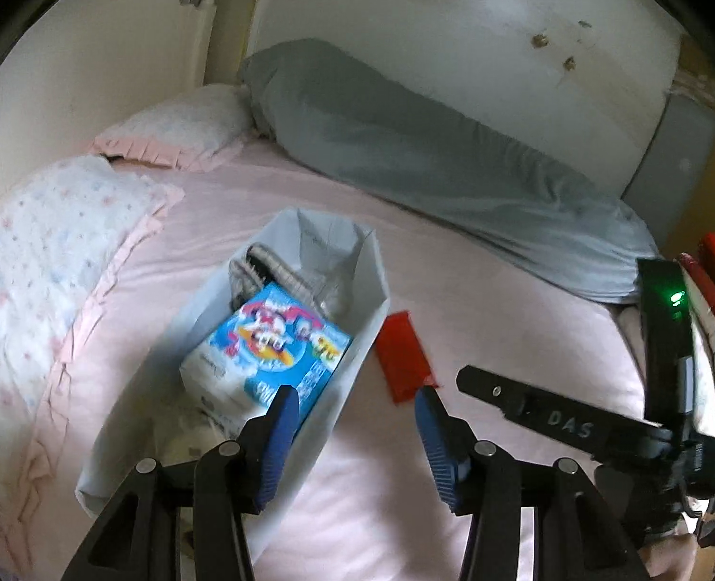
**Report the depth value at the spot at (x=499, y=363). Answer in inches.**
14.3 in

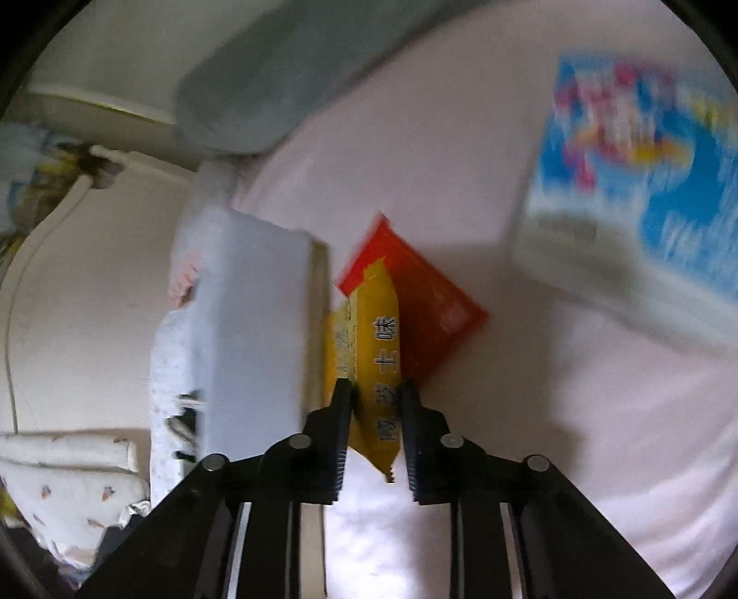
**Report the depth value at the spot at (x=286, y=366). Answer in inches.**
6.7 in

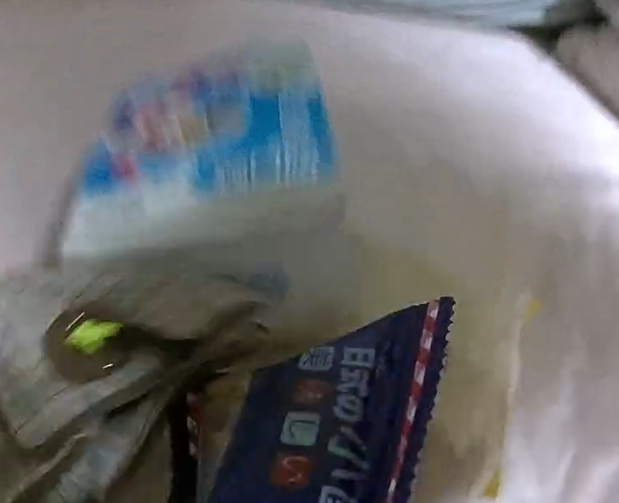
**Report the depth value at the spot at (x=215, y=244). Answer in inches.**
5.5 in

